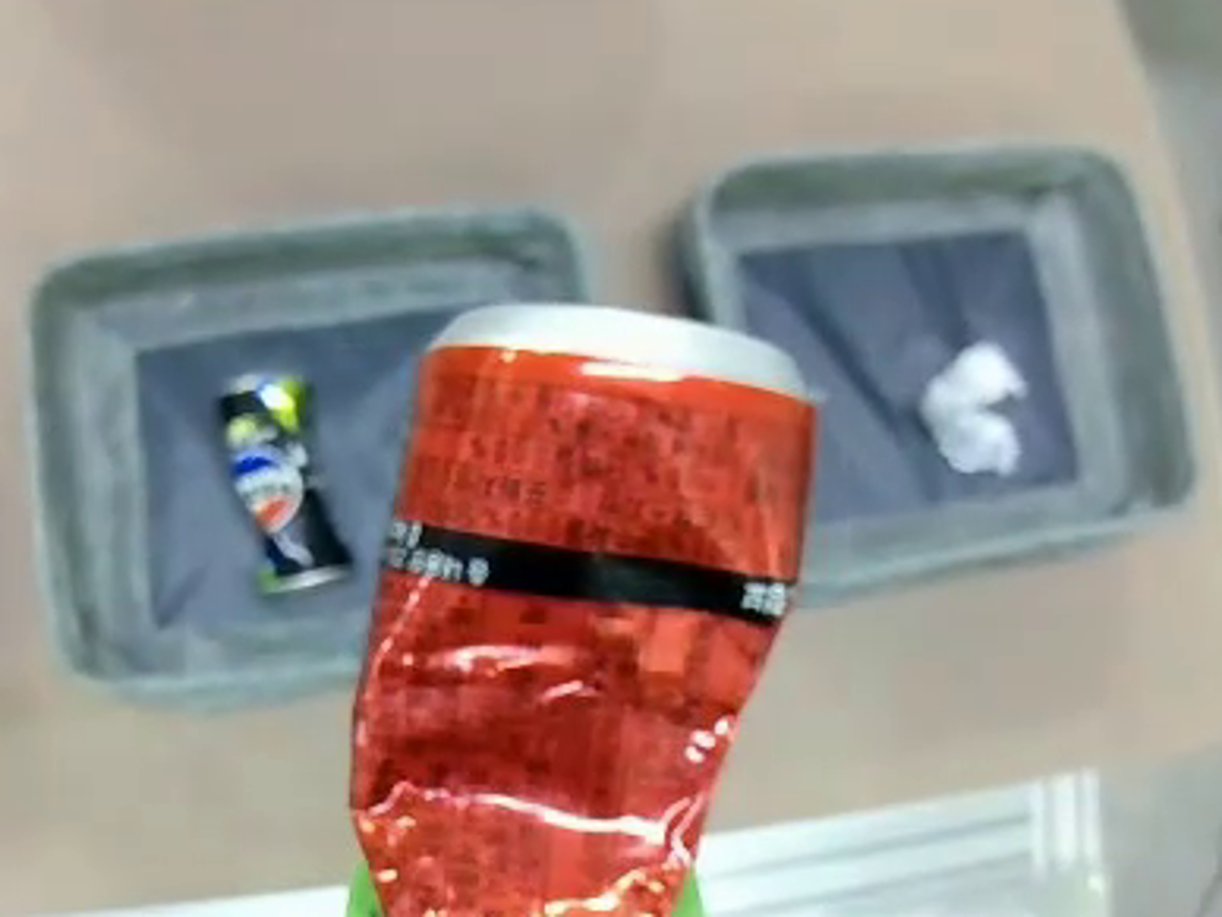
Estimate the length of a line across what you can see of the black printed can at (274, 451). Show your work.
Actual span ≈ 11.0 cm
Edges: (257, 377), (307, 588)
Span in the image = √((307 − 257)² + (588 − 377)²) = 217 px
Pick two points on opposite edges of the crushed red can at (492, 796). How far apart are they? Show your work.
Actual span ≈ 4.2 cm
Edges: (354, 769), (697, 838)
Span in the image = √((697 − 354)² + (838 − 769)²) = 350 px
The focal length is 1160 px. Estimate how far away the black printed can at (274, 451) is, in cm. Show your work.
Depth = focal length × actual span ÷ span in the image = 1160 × 11.0 ÷ 217 = 58.8 cm
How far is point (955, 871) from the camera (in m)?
0.793
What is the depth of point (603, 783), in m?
0.132
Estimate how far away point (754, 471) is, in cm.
12.7
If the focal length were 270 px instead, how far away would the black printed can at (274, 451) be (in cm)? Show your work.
Depth = focal length × actual span ÷ span in the image = 270 × 11.0 ÷ 217 = 13.7 cm
